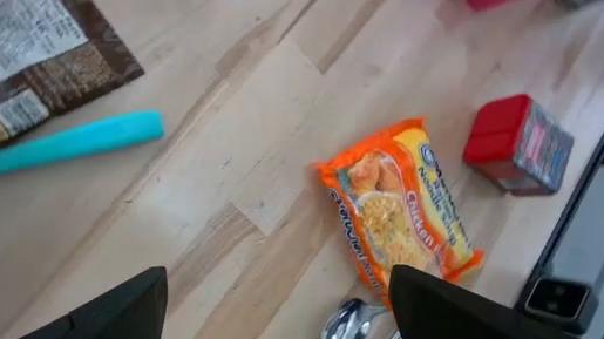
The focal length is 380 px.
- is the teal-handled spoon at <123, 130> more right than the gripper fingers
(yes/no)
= No
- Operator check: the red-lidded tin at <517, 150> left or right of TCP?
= right
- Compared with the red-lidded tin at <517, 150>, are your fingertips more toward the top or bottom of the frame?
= Bottom
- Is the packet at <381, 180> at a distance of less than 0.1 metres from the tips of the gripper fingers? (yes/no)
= No
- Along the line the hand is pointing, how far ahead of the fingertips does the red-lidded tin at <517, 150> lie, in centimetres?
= 22.9
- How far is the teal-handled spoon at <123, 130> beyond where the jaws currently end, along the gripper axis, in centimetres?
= 13.9
